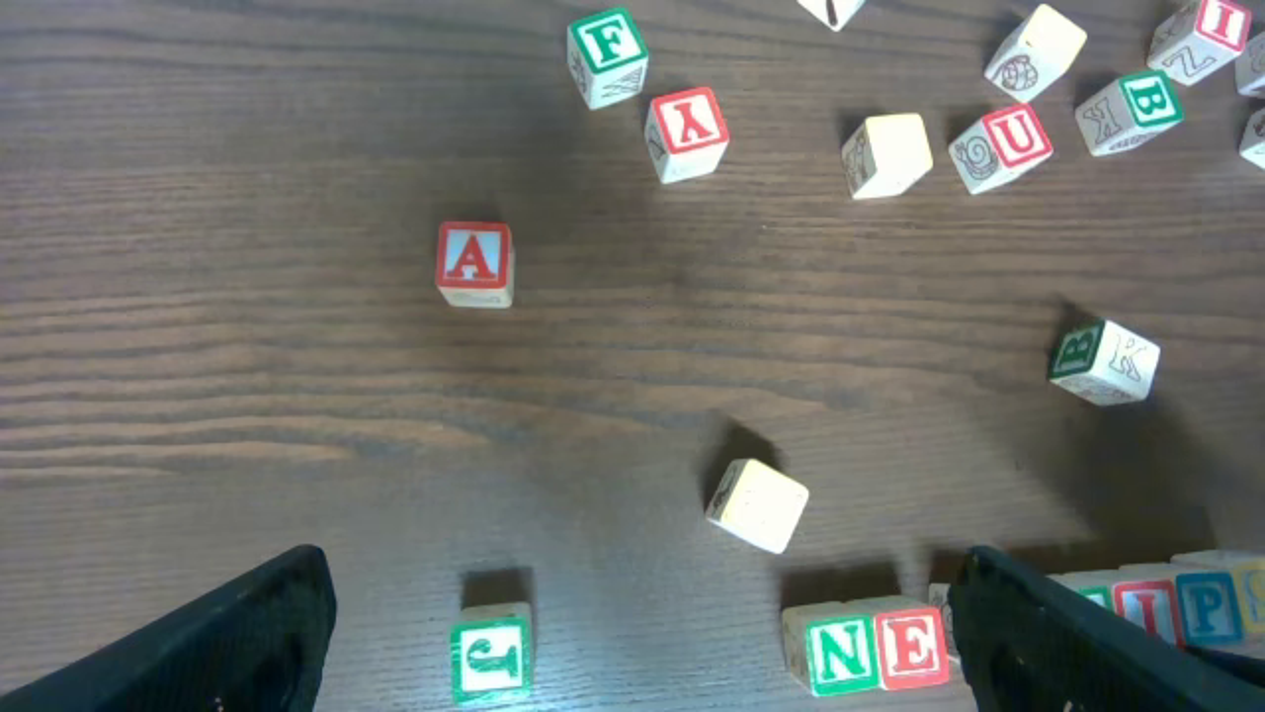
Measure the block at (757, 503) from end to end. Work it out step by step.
Physical span ~ 3.5 cm
Edge pixels: (720, 485), (796, 523)
Span in pixels = sqrt((796 - 720)**2 + (523 - 485)**2) = 85 px
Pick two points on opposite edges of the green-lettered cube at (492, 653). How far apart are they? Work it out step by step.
Physical span ~ 3.1 cm
Edge pixels: (451, 656), (532, 651)
Span in pixels = sqrt((532 - 451)**2 + (656 - 651)**2) = 81 px
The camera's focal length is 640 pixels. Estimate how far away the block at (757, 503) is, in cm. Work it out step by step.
Distance from the camera = focal length * physical span / span in pixels = 640 * 3.5 / 85 = 26.4 cm
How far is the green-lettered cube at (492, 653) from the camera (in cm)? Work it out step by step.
Distance from the camera = focal length * physical span / span in pixels = 640 * 3.1 / 81 = 24.5 cm
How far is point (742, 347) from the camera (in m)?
0.314
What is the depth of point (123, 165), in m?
0.298
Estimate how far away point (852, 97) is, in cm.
34.8
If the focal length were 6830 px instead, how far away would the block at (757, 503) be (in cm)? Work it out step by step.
Distance from the camera = focal length * physical span / span in pixels = 6830 * 3.5 / 85 = 281.2 cm
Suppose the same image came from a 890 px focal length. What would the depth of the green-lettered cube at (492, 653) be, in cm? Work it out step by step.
Distance from the camera = focal length * physical span / span in pixels = 890 * 3.1 / 81 = 34.1 cm
